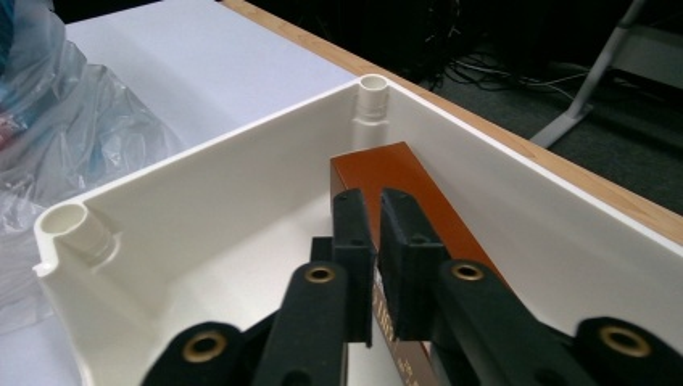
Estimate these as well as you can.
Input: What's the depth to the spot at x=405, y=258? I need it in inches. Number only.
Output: 3.0
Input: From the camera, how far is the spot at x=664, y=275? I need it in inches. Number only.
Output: 5.5
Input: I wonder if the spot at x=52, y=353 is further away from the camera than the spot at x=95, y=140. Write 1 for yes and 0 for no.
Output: 0
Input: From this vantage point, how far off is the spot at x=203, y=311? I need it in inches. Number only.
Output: 7.8
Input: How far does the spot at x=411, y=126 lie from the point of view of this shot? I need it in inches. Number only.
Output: 8.4
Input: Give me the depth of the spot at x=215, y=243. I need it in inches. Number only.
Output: 8.3
